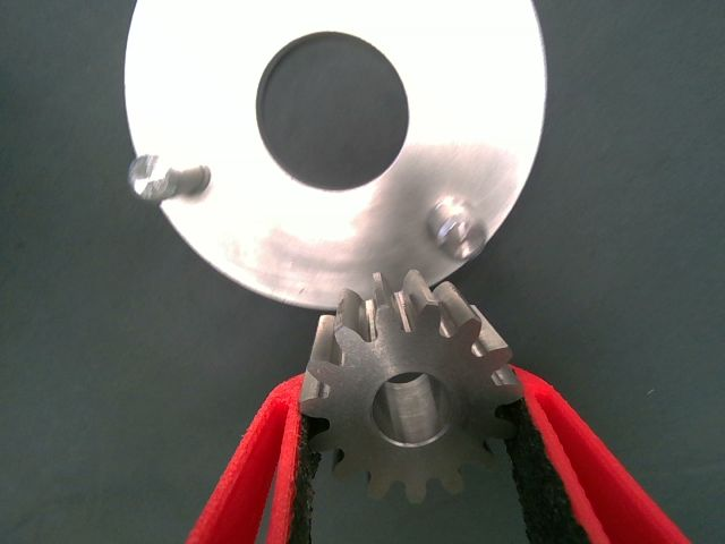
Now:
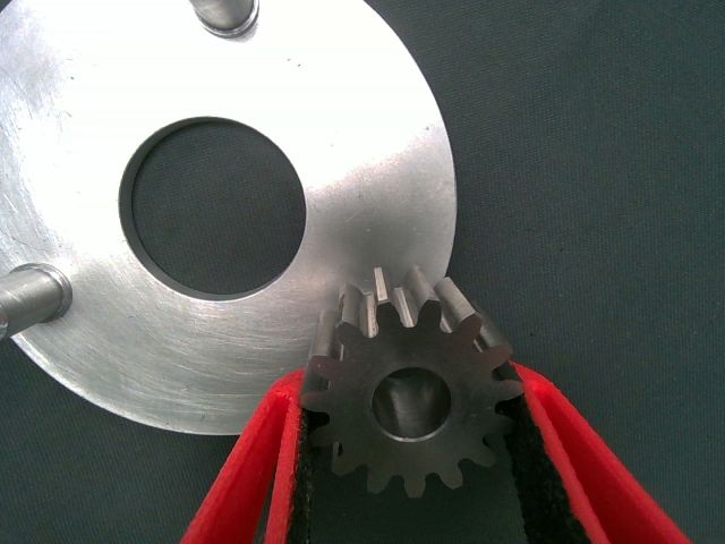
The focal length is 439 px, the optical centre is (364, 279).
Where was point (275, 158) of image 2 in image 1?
[387, 72]
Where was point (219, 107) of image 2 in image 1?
[346, 22]
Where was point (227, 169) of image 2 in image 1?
[345, 79]
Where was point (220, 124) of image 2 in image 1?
[345, 39]
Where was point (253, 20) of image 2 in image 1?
out of view
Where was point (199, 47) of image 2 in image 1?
out of view
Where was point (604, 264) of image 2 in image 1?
[666, 197]
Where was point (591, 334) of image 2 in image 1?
[643, 260]
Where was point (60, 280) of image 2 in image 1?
[204, 167]
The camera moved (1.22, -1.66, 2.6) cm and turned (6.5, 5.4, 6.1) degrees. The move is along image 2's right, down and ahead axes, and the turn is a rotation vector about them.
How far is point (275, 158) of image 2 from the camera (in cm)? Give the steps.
Same point in image 1: (387, 72)
Lens distortion: small
Corrected for the turn = (387, 72) rotated by (-6.5, -5.4, -6.1) degrees = (327, 131)
Disparity in x = 327 - 275 = 52 px
Pixels from centre = 327 - 364 = -37 px
Depth = (focal length * move right - pixels from centre * move ahead) / disparity = (439 * 1.22 - (-37) * 2.6) / 52 = (535.58 - (-96.2)) / 52 = 631.78 / 52 = 12.1 cm
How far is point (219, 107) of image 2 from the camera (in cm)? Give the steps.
Same point in image 1: (346, 22)
Lens distortion: small
Corrected for the turn = (346, 22) rotated by (-6.5, -5.4, -6.1) degrees = (283, 88)
Disparity in x = 283 - 219 = 64 px
Pixels from centre = 283 - 364 = -81 px
Depth = (focal length * move right - pixels from centre * move ahead) / disparity = (439 * 1.22 - (-81) * 2.6) / 64 = (535.58 - (-210.6)) / 64 = 746.18 / 64 = 11.7 cm
